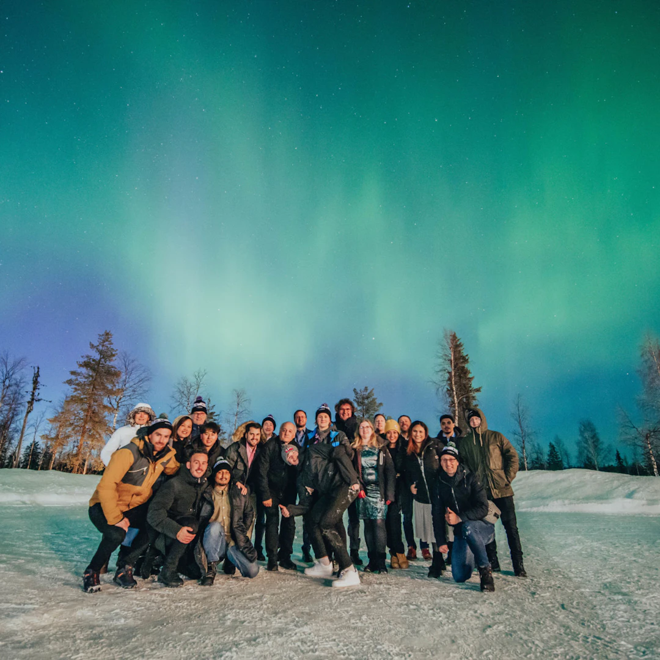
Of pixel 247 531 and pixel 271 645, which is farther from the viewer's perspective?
pixel 247 531

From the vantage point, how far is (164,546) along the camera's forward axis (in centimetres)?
441

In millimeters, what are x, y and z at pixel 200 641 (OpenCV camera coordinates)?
(-917, 2209, 2789)

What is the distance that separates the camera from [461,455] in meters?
5.77

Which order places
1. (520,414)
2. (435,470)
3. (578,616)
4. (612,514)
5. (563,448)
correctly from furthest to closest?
(563,448), (520,414), (612,514), (435,470), (578,616)

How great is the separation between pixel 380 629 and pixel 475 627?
75 centimetres

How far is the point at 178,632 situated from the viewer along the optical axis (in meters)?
2.95

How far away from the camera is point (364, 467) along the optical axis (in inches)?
209

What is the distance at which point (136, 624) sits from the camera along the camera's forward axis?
308cm

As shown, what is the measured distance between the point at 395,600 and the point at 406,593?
0.29 metres

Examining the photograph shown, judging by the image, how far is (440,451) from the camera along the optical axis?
18.0ft

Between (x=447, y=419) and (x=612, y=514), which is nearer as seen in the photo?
(x=447, y=419)

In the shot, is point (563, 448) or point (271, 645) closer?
point (271, 645)

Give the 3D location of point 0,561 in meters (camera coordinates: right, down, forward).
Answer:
(-4.02, 2.83, 4.80)

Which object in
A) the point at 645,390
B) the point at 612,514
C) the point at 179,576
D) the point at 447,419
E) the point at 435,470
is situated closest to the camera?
the point at 179,576

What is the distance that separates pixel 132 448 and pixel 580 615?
4.61 meters

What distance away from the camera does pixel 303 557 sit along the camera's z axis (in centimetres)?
601

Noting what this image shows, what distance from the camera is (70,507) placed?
13039 millimetres

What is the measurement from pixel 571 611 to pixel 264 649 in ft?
8.78

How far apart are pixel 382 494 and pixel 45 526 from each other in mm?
7733

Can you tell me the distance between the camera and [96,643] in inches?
107

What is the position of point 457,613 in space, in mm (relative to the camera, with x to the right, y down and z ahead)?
(1099, 2443, 3391)

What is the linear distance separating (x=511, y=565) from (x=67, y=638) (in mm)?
5087
